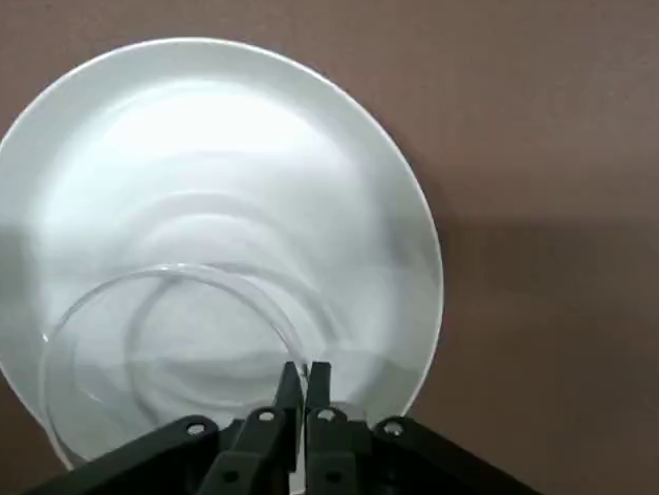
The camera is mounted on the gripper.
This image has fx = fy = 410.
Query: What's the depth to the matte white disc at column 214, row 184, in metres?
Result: 0.165 m.
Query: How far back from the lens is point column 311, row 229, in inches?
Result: 6.6 in.
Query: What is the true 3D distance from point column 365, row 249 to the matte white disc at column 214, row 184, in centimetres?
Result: 6.7 cm.
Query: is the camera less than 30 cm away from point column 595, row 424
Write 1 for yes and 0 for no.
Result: 1
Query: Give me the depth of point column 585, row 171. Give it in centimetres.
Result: 15.9 cm.
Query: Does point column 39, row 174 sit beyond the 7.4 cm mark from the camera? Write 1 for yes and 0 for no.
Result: 1
